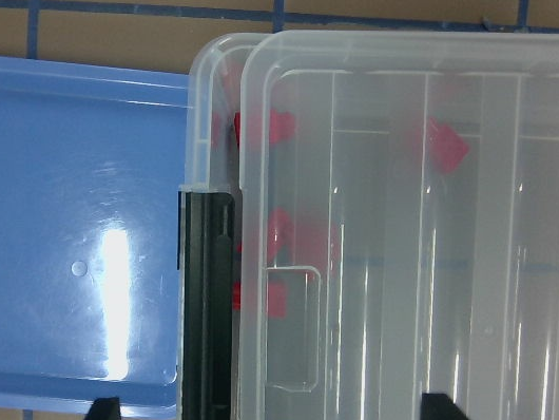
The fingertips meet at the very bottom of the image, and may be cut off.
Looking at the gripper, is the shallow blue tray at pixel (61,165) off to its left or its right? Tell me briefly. Left, that's it.
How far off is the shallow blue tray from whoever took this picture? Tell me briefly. 48.5 cm from the camera.
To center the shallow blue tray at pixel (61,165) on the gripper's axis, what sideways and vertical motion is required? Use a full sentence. It's 18.1 cm left and 8.4 cm up in the gripper's frame.
